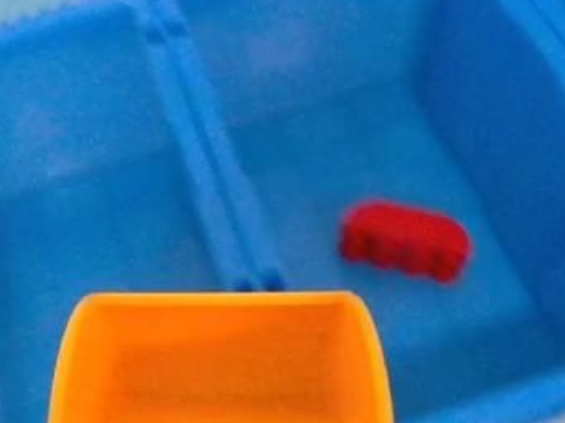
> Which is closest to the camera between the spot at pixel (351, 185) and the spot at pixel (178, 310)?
the spot at pixel (178, 310)
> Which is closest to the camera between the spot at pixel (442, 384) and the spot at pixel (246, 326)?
the spot at pixel (246, 326)
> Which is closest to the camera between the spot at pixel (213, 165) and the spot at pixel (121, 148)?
the spot at pixel (213, 165)
